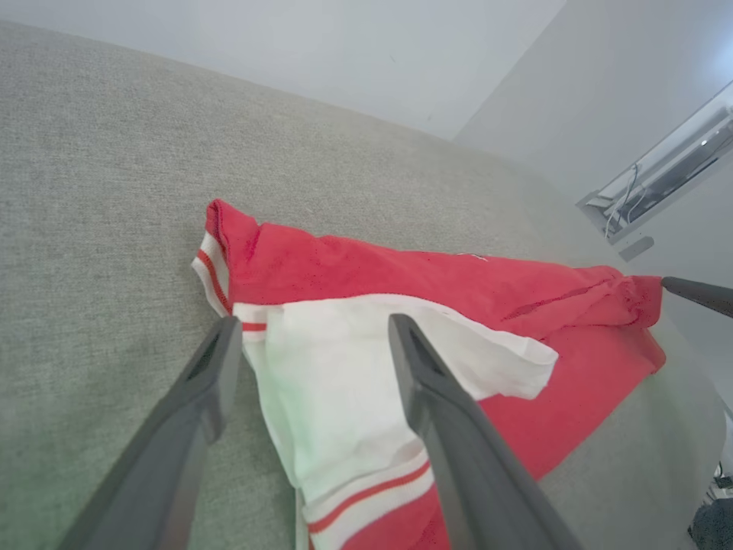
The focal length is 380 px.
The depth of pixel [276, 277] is 17.2 centimetres.
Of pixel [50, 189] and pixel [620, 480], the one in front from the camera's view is pixel [50, 189].
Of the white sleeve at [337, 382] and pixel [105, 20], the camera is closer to the white sleeve at [337, 382].
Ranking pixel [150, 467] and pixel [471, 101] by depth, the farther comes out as pixel [471, 101].
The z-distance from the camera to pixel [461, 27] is 58.4 centimetres.
